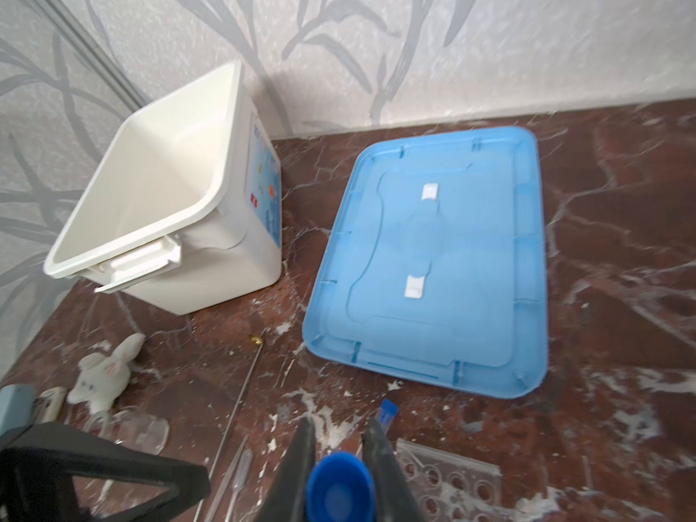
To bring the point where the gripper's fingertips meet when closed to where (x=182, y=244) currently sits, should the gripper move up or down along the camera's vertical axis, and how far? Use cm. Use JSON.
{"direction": "up", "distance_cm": 6.8}

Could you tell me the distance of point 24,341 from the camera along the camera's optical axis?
58.3cm

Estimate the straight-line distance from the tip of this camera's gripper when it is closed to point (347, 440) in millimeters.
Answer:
229

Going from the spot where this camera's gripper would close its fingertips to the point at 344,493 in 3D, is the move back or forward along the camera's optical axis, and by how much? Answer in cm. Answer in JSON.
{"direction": "back", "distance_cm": 2.4}

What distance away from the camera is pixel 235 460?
12.28 inches

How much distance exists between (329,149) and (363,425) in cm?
43.7

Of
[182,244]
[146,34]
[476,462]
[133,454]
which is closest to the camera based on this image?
[133,454]

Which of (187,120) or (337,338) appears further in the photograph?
(187,120)

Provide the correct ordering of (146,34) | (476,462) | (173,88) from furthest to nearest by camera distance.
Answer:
1. (173,88)
2. (146,34)
3. (476,462)

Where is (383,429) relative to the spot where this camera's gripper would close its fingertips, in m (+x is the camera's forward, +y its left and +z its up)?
(0.192, -0.040, -0.102)

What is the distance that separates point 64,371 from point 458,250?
64.7 centimetres

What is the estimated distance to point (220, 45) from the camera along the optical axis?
1.792 feet

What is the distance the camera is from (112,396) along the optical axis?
388mm

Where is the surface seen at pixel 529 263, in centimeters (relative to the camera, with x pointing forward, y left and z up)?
(32.0, -19.2, -0.3)

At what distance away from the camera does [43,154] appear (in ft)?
1.927

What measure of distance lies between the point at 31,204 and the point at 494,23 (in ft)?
2.911

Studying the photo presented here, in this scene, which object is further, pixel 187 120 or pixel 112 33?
pixel 112 33

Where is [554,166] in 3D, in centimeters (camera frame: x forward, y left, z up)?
(38.1, -25.8, 11.0)

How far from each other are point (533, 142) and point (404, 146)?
0.571 feet

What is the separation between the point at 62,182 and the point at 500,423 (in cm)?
89.0

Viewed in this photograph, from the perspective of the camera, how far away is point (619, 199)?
333 mm

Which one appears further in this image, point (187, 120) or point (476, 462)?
point (187, 120)

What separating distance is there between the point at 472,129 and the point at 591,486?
1.294 ft

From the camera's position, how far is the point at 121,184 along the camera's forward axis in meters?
0.433

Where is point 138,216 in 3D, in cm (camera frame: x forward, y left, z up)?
(44.4, 32.7, 6.4)

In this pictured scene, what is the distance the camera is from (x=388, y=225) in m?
0.406

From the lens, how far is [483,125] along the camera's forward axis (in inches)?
17.97
